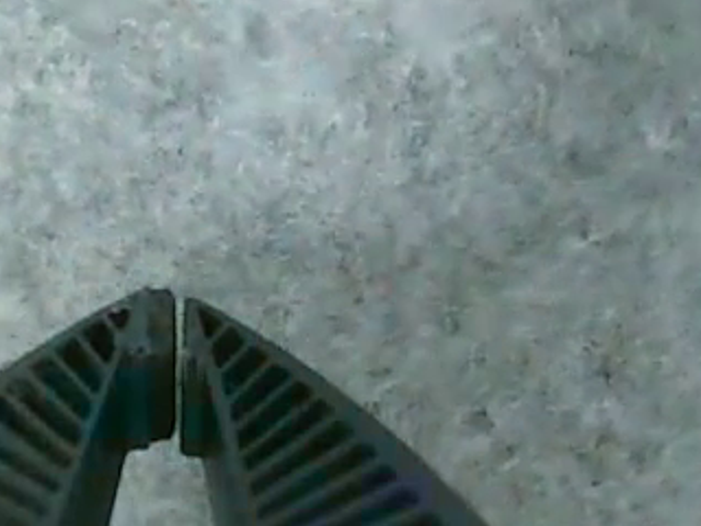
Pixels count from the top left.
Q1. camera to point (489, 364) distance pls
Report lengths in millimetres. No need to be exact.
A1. 153 millimetres.

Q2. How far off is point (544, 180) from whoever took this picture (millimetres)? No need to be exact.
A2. 157 millimetres.

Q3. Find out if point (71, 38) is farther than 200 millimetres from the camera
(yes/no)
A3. No.

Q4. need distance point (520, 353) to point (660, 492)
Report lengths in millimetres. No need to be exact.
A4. 28 millimetres.

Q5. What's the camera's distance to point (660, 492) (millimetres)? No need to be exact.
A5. 156 millimetres.

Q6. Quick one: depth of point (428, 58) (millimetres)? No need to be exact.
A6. 156 millimetres.

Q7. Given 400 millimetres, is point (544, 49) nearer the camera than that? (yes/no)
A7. Yes.

